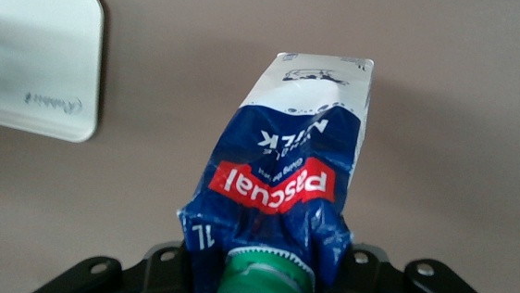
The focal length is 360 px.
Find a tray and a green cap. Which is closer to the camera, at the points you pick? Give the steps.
Tray: pixel (46, 68), depth ≈ 50.3 cm
Green cap: pixel (266, 286), depth ≈ 10.2 cm
Compare the depths: 10.2 < 50.3
Closer to the camera: green cap
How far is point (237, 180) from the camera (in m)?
0.12
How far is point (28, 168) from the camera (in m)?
0.55
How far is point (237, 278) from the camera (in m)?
0.10
